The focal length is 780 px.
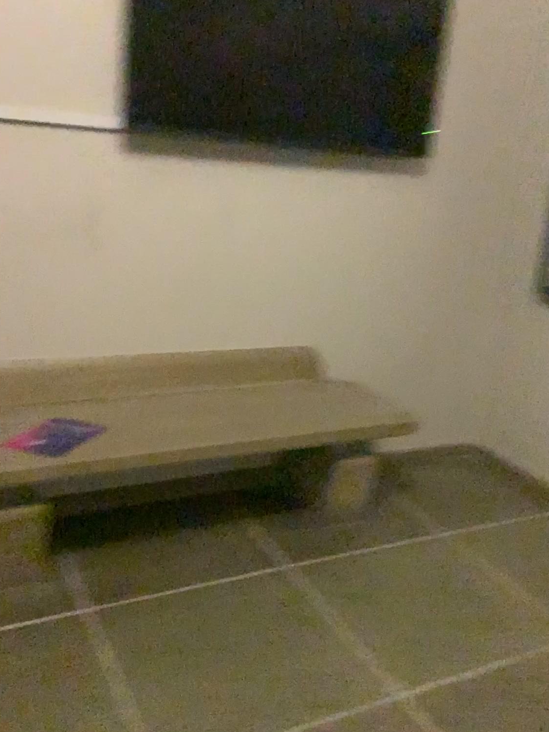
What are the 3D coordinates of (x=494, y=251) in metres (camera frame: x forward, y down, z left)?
(3.53, -0.52, -1.01)

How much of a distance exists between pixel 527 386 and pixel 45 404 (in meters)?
2.03

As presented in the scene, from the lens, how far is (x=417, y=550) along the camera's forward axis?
2886 millimetres

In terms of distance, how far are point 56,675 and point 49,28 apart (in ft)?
6.28

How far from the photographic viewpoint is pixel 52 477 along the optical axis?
2.35m

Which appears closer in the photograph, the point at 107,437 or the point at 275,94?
the point at 107,437

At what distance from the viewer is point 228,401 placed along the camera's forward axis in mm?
2919

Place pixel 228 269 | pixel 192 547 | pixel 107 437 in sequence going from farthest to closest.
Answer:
1. pixel 228 269
2. pixel 192 547
3. pixel 107 437

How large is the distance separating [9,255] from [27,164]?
304mm

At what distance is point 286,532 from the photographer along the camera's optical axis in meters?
2.93

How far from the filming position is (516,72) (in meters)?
3.33

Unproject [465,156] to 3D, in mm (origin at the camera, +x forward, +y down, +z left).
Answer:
(3382, -919, -839)

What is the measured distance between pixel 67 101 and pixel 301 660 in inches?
74.1

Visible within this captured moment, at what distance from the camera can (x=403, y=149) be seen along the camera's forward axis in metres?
3.14

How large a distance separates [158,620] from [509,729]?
1034 millimetres

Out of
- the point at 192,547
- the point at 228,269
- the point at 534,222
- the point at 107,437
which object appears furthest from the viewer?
the point at 534,222

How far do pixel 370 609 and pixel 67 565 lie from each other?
1004 millimetres

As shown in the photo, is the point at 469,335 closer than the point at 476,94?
No

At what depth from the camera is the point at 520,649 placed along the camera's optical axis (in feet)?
7.74

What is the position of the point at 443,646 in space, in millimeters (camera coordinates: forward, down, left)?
(2347, 844, -510)

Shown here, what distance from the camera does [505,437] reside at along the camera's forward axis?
3.56 metres

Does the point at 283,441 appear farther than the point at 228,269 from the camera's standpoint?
No

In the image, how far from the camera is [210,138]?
277 centimetres
